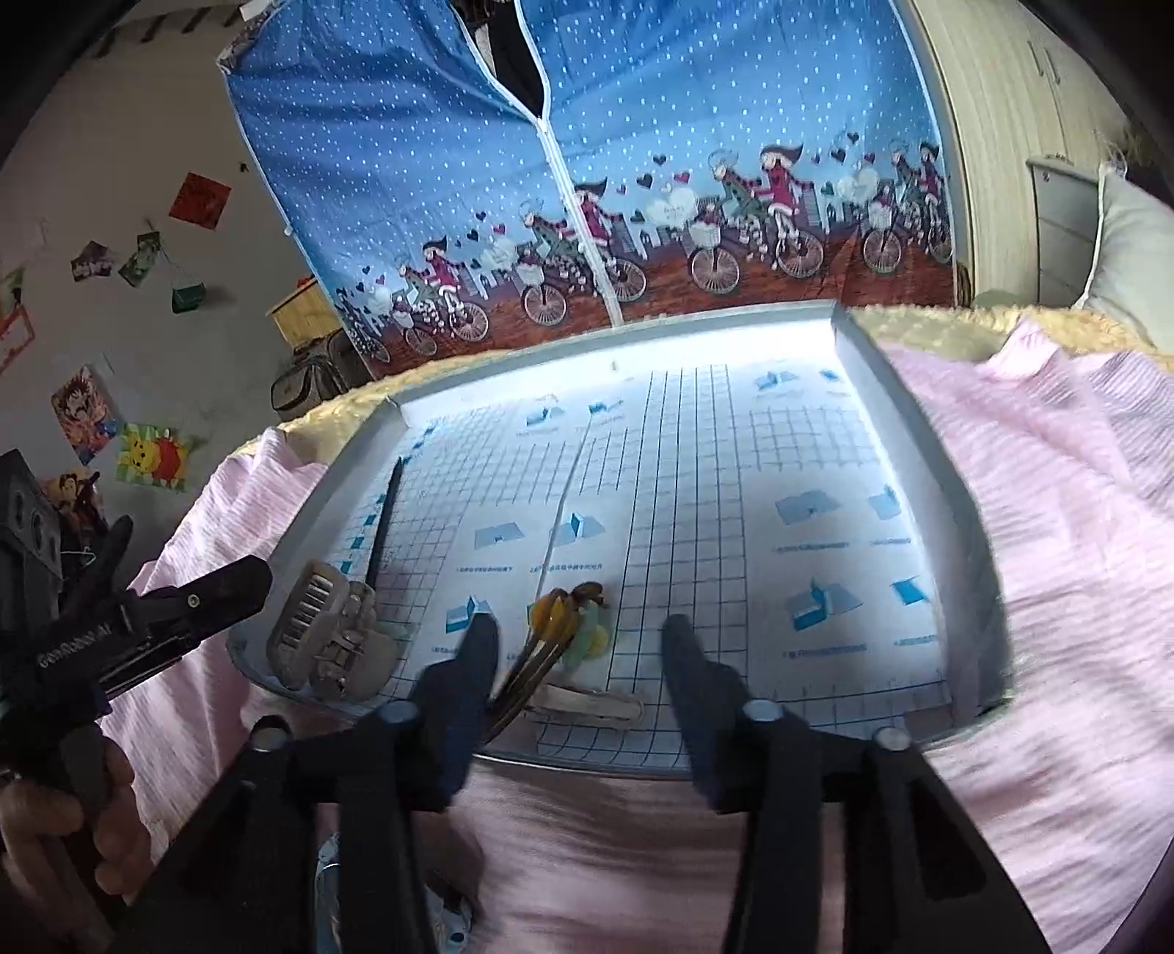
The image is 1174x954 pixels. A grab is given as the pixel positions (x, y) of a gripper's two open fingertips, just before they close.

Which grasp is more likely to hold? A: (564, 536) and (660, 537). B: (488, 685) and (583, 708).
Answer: B

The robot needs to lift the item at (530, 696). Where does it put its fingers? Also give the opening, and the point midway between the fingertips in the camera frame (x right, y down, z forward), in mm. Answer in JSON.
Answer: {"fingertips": [[511, 649], [605, 663]], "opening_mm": 40, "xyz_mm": [-9, 54, 161]}

